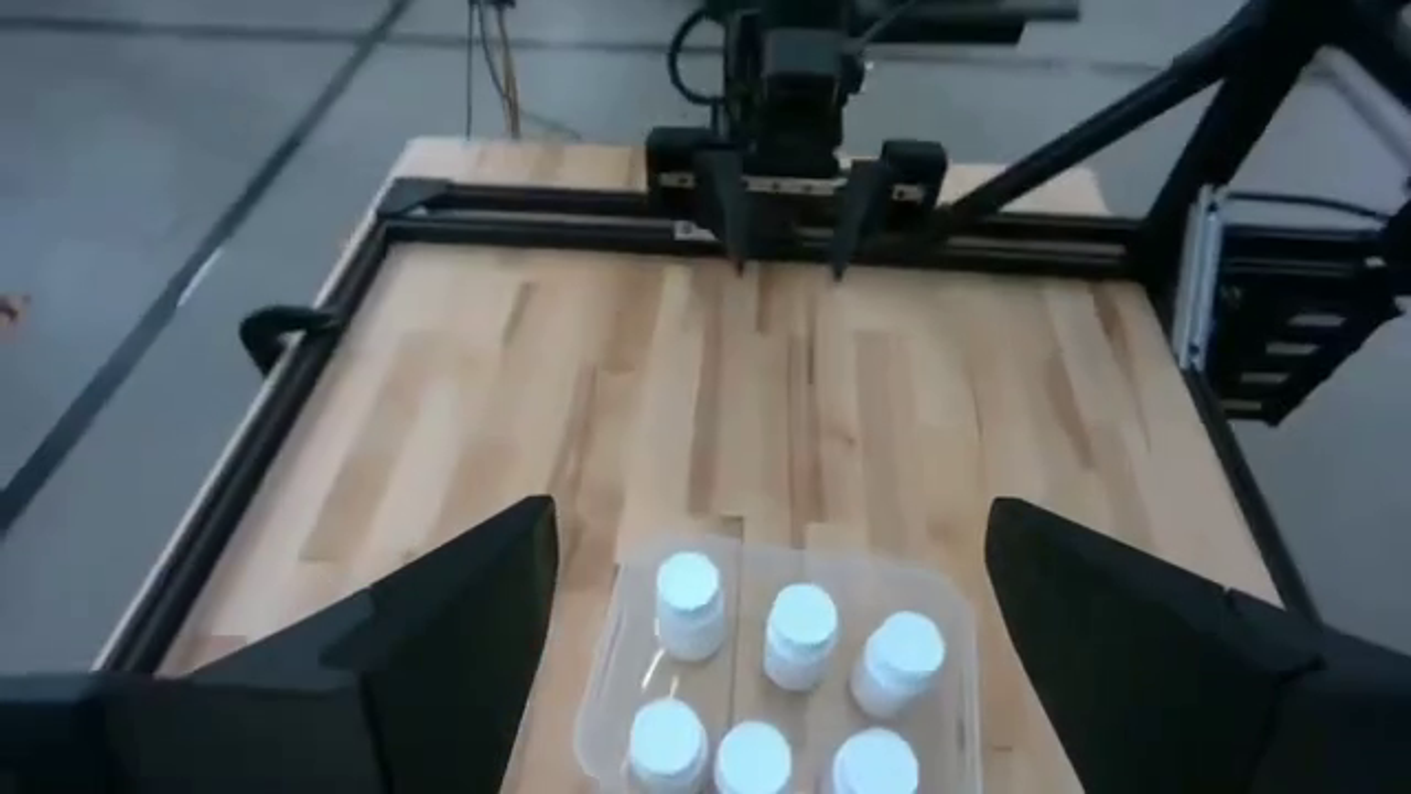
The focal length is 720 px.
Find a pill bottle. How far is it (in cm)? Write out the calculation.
Location: (688, 574)
Endpoints: (655, 609), (723, 603)
Apparent size = √((723 - 655)² + (609 - 603)²) = 68 px
Real size ≈ 4.3 cm
Distance = focal length · real size / apparent size = 720 · 4.3 / 68 = 45.5 cm
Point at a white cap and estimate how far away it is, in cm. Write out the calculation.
Location: (752, 757)
Endpoints: (717, 757), (790, 757)
Apparent size = 790 - 717 = 73 px
Real size ≈ 4.0 cm
Distance = focal length · real size / apparent size = 720 · 4.0 / 73 = 39.5 cm
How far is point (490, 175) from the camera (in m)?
0.85
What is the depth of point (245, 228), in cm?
211.5
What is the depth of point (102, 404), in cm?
166.5
